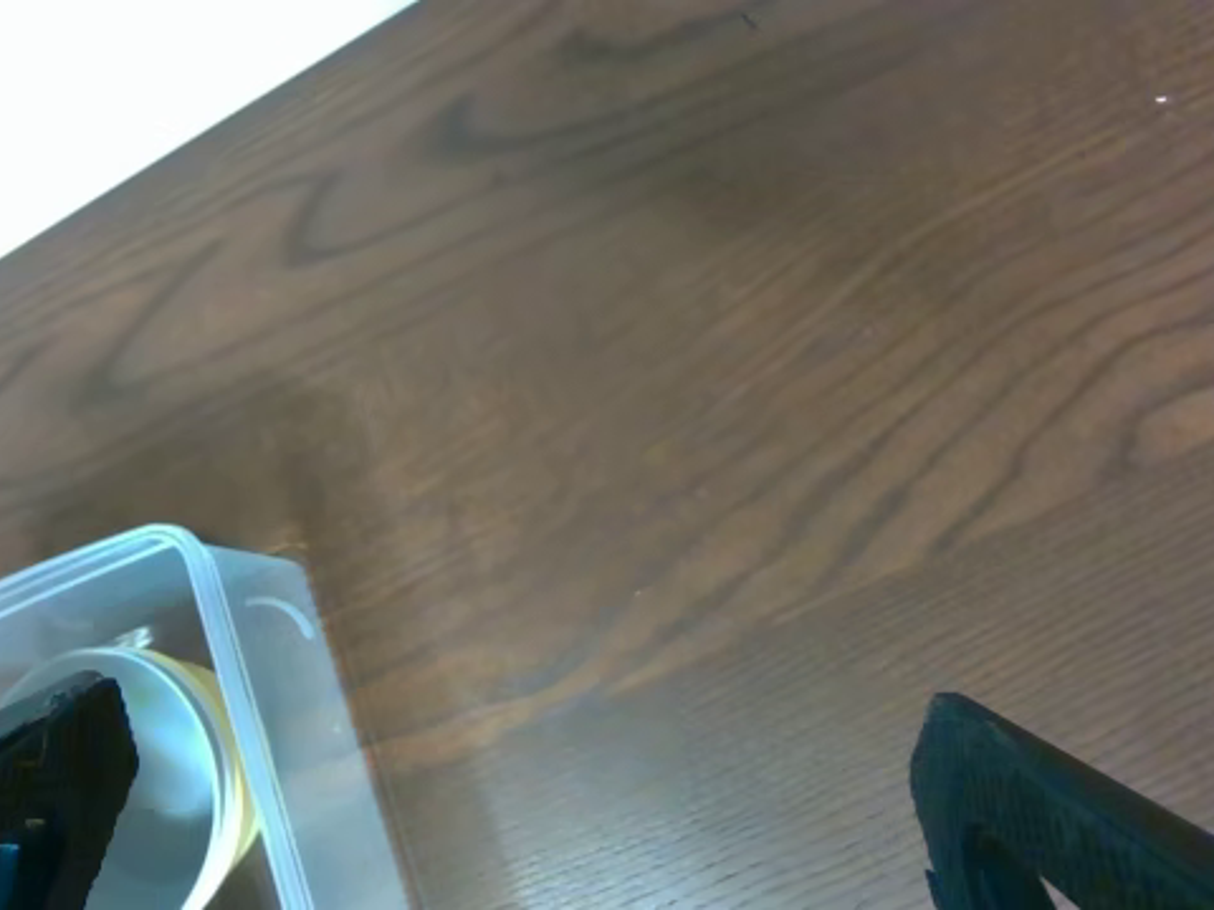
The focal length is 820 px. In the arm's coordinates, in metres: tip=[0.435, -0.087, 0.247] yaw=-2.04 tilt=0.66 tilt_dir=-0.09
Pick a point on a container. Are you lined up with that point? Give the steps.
Container: at (256, 620)
Where the gripper would land if it went straight down: (683, 647)
Offset right in the image ≈ -0.184 m
Offset up in the image ≈ 0.009 m
Image right, in the arm's axes = (cos(yaw), sin(yaw)) = (cos(-2.04), sin(-2.04)) = (-0.452, -0.892)
Image up, in the arm's axes = (-sin(yaw), cos(yaw)) = (0.892, -0.452)
Move = offset right × image right + offset up × image up = -0.184 × (-0.452, -0.892) + 0.009 × (0.892, -0.452) = (0.091, 0.160) m
Goal = tip + move = (0.435, -0.087) + (0.091, 0.160) = (0.526, 0.073) m
Length of the move = √(0.091² + 0.160²) = 0.184 m
Lined up (within 0.02 m)? 0.184 ≥ 0.02, so no
